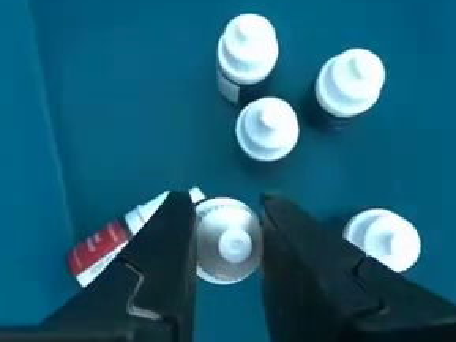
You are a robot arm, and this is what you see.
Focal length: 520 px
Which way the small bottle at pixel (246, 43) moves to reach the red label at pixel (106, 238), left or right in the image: left.
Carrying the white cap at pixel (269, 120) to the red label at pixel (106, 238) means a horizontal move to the left in the frame.
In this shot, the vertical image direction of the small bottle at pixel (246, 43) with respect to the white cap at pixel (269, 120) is up.
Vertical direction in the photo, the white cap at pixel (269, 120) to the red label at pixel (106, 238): down.
